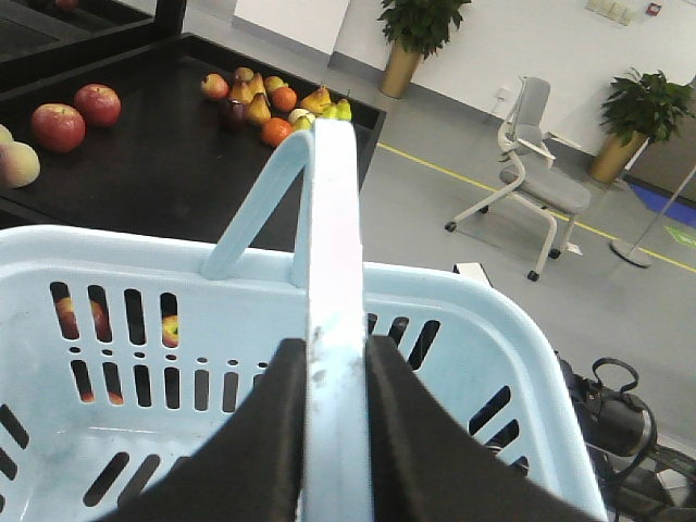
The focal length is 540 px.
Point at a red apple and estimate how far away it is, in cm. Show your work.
Position in the image: (98, 102)
Opposite edges: (97, 84), (97, 126)
Span in pixels = 126 − 84 = 42 px
Real span ≈ 9.2 cm
Distance = focal length × real span / span in pixels = 540 × 9.2 / 42 = 118.3 cm
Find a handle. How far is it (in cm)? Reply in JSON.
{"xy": [327, 260], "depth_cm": 12.5}
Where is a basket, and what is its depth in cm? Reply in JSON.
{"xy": [104, 408], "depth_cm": 31.4}
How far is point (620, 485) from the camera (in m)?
0.542
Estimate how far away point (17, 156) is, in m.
0.881
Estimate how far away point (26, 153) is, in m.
0.896
